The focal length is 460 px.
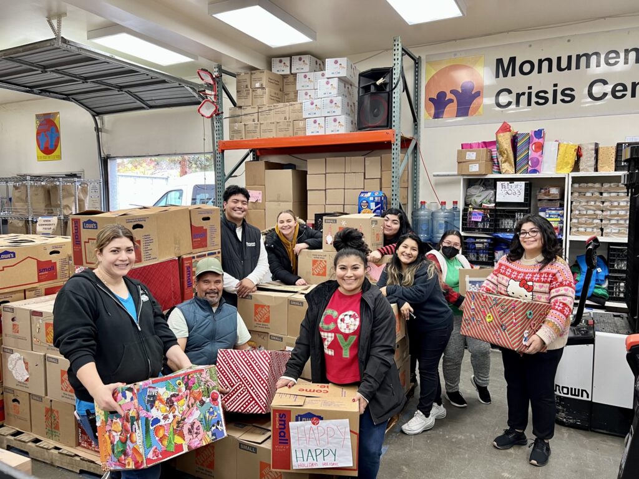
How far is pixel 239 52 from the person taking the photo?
220 inches

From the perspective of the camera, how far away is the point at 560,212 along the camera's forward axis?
15.3 feet

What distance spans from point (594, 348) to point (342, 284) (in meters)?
2.00

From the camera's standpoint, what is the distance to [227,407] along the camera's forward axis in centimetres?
248

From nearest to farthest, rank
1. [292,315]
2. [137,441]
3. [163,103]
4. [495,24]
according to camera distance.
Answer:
[137,441], [292,315], [495,24], [163,103]

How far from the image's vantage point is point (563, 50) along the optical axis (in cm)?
495

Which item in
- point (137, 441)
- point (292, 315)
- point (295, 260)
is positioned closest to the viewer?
point (137, 441)

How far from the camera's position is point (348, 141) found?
16.5 feet

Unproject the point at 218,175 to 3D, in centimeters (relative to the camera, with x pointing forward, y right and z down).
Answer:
(608, -133, -84)

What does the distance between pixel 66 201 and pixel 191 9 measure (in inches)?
159

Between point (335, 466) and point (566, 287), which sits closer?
point (335, 466)

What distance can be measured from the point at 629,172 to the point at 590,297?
1791 millimetres

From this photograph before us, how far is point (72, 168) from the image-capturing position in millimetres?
8406

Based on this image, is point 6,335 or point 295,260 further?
point 295,260

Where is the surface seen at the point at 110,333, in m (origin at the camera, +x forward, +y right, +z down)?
(1.88, -0.85, 0.38)

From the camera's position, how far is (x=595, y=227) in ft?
14.8

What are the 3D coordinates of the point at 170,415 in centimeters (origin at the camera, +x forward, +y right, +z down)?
(189, -61, 72)

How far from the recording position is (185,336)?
8.23 feet

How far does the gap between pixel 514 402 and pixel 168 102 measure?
20.7 feet

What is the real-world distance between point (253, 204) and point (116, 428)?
4290 millimetres

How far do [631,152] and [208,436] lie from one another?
290cm

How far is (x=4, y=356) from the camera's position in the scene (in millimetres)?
3023

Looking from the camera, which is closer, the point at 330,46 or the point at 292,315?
the point at 292,315
